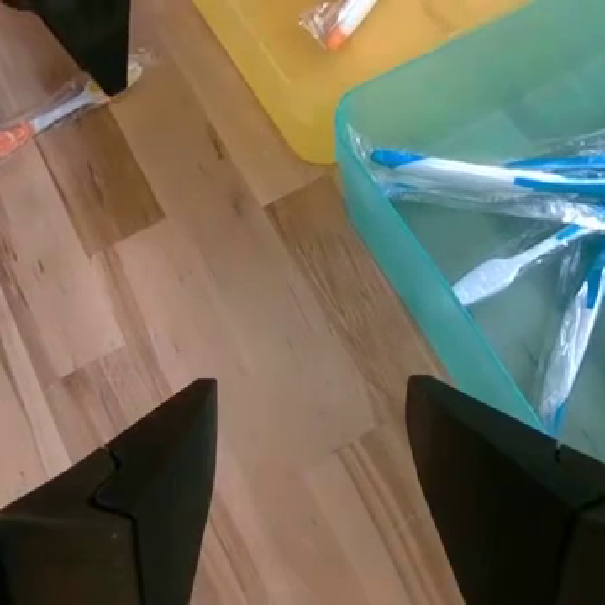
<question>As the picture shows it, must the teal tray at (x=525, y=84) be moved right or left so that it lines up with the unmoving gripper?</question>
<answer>Left.</answer>
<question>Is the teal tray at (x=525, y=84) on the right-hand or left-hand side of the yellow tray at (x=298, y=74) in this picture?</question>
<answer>Right.</answer>
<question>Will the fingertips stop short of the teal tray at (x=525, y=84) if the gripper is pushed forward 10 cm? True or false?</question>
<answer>True.</answer>
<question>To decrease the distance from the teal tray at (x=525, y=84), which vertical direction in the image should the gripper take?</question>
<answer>Up.</answer>
